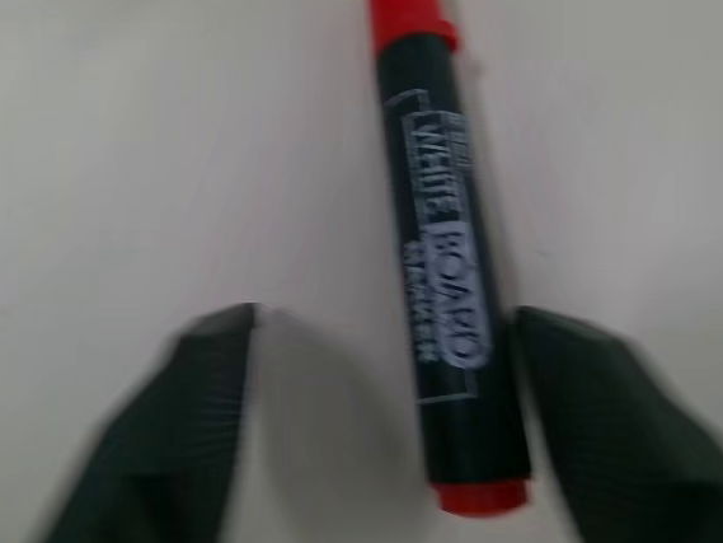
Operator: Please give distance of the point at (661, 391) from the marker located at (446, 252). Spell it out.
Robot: forty millimetres
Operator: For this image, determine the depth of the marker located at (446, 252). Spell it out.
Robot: ninety-two millimetres
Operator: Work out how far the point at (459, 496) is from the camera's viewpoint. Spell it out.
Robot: eighty-three millimetres
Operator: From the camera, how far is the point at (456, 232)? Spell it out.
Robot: ninety-three millimetres
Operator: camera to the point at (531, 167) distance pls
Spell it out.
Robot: one hundred eight millimetres
